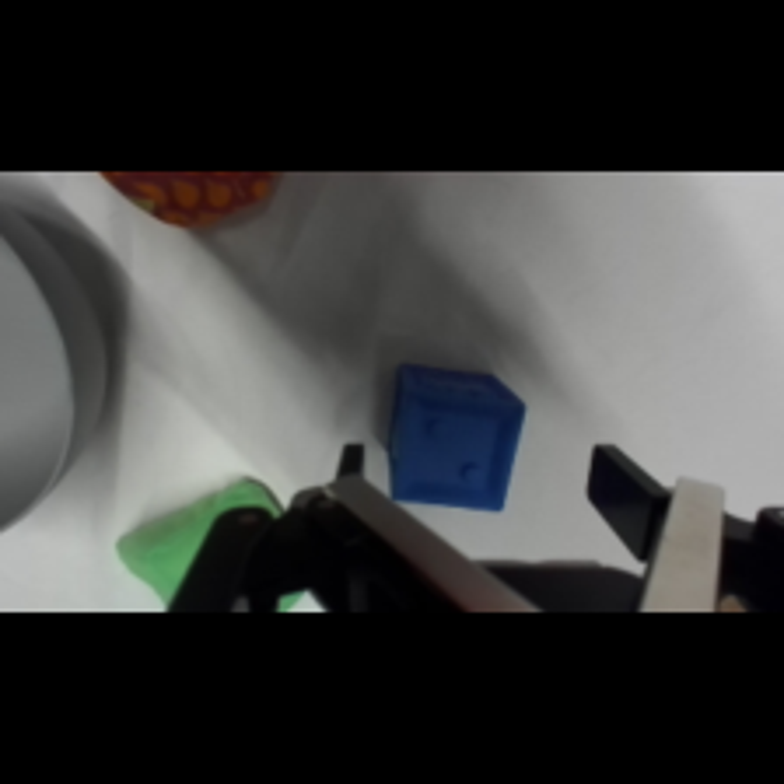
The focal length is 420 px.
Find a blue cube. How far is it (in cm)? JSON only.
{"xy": [456, 435], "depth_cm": 19.4}
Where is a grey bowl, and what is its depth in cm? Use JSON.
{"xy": [50, 313], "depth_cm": 16.0}
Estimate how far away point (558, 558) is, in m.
0.27
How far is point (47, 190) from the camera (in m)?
0.20
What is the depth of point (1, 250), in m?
0.20
